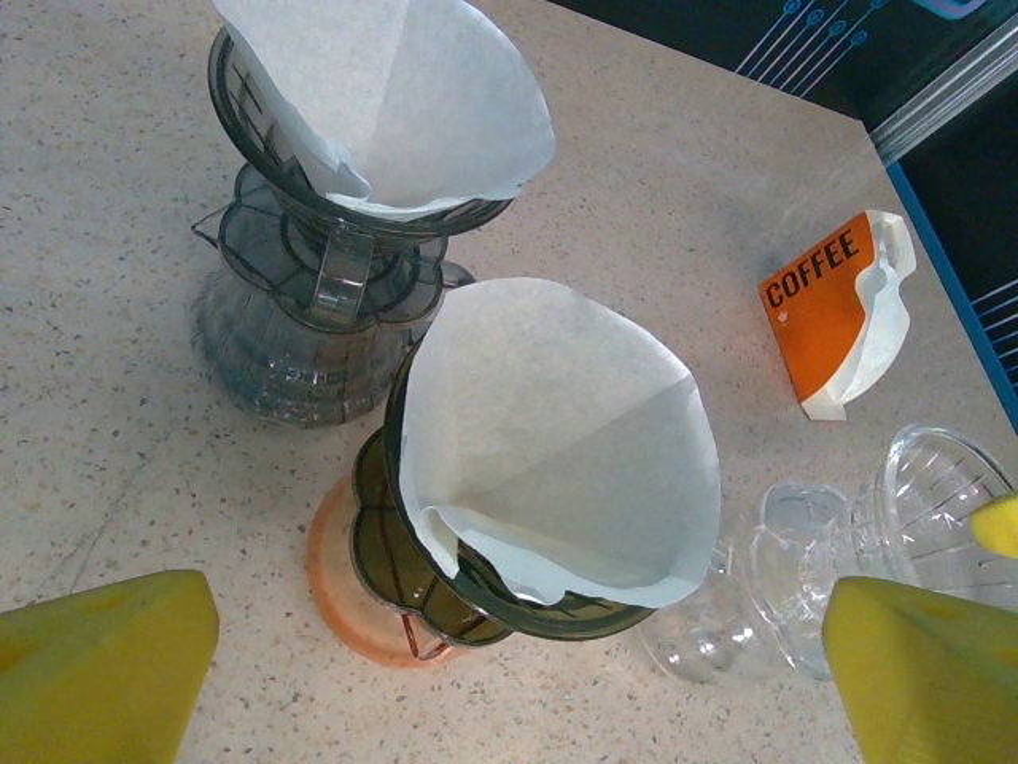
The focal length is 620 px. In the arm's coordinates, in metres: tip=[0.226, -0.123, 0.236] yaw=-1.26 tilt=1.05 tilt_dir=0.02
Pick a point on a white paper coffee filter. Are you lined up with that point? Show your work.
White paper coffee filter: at (560, 452)
Spot straight below the gripper: (285, 681)
Offset right in the image ~ 0.063 m
Offset up in the image ~ 0.071 m
Image right, in the arm's axes = (cos(yaw), sin(yaw)) = (cos(-1.26), sin(-1.26)) = (0.306, -0.952)
Image up, in the arm's axes = (-sin(yaw), cos(yaw)) = (0.952, 0.306)
Move = offset right * image right + offset up * image up = 0.063 * (0.306, -0.952) + 0.071 * (0.952, 0.306) = (0.087, -0.038) m
Goal = tip + move = (0.226, -0.123) + (0.087, -0.038) = (0.313, -0.161) m
Distance to move = sqrt(0.087**2 + (-0.038)**2) = 0.095 m
Lined up (within 0.02 m)? 0.095 >= 0.02, so no
